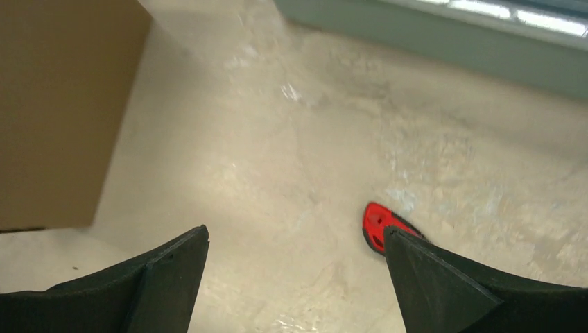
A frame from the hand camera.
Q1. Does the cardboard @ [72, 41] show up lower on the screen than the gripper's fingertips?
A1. nope

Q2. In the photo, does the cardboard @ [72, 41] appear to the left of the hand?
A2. yep

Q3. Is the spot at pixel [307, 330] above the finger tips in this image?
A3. nope

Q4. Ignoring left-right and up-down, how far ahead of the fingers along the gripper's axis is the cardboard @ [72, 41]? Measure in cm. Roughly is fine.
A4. 19

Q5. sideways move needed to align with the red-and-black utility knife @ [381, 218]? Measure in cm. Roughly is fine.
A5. right by 8

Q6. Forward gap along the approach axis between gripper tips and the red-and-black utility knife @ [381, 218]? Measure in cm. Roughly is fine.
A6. 7

